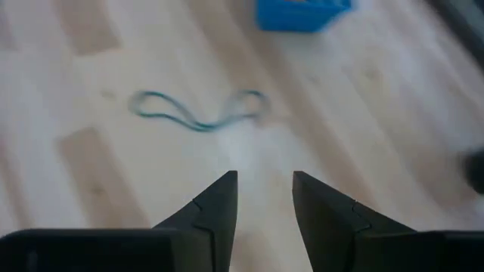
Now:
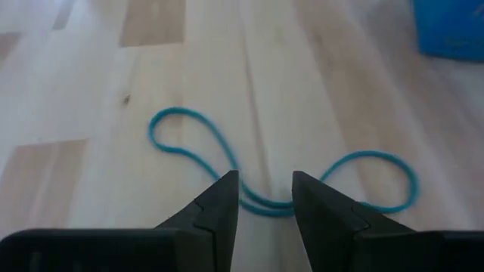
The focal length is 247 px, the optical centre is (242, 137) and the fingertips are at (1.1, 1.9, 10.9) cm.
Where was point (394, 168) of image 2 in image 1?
[260, 98]
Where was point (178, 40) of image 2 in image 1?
[116, 44]
